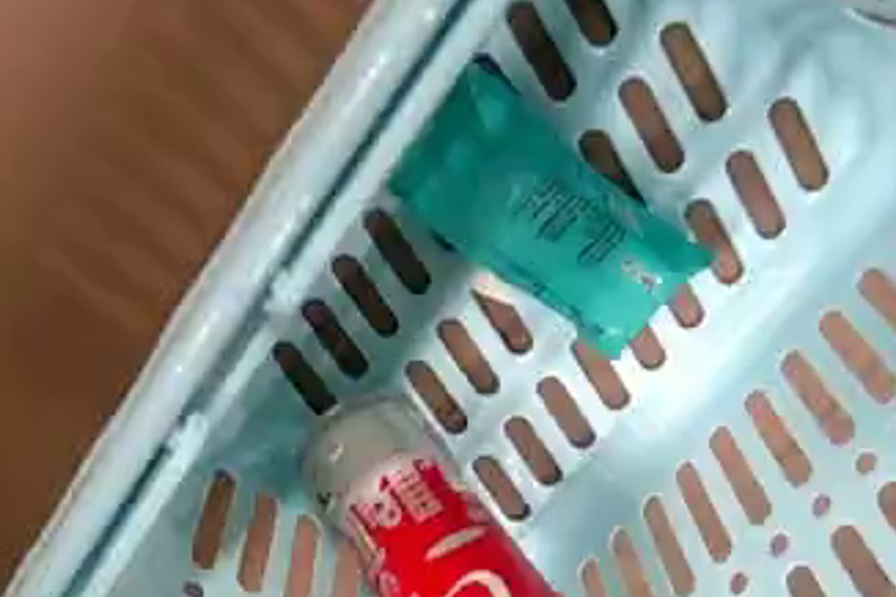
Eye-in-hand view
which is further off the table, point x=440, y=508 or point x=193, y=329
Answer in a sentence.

It's point x=193, y=329.

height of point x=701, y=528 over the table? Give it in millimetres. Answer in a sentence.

Its height is 43 mm.

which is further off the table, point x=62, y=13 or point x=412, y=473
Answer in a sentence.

Point x=412, y=473 is higher.

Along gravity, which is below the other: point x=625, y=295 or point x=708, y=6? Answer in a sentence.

Point x=708, y=6 is lower.

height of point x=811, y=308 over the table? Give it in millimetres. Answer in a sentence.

Its height is 16 mm.

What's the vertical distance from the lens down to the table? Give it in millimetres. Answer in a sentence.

It's 370 mm up.

